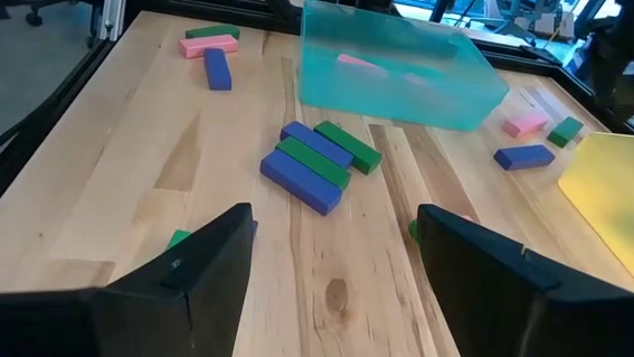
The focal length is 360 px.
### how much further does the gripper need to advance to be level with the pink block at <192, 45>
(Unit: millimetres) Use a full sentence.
To be level with the pink block at <192, 45>, the gripper must still advance 391 millimetres.

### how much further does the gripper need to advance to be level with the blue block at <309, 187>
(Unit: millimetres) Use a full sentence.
To be level with the blue block at <309, 187>, the gripper must still advance 191 millimetres.

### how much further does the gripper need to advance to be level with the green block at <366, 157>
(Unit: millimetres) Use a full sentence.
To be level with the green block at <366, 157>, the gripper must still advance 246 millimetres.

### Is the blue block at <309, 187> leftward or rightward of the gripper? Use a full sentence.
The blue block at <309, 187> is positioned to the gripper's left.

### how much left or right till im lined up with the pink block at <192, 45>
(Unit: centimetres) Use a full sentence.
Measured sideways from the fingers, the position of the pink block at <192, 45> is 16.2 centimetres left.

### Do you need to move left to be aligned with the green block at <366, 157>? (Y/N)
N

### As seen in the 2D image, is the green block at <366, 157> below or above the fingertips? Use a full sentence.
The green block at <366, 157> appears above the fingertips in the 2D image.

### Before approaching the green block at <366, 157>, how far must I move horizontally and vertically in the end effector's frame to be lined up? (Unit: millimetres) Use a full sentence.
It's 46 millimetres right and 74 millimetres down in the gripper's frame.

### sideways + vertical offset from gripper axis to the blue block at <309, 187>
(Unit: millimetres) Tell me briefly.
Move the gripper 11 millimetres left and 81 millimetres down.

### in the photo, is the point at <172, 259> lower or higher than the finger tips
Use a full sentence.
In the photo, the point at <172, 259> appears lower than the finger tips.

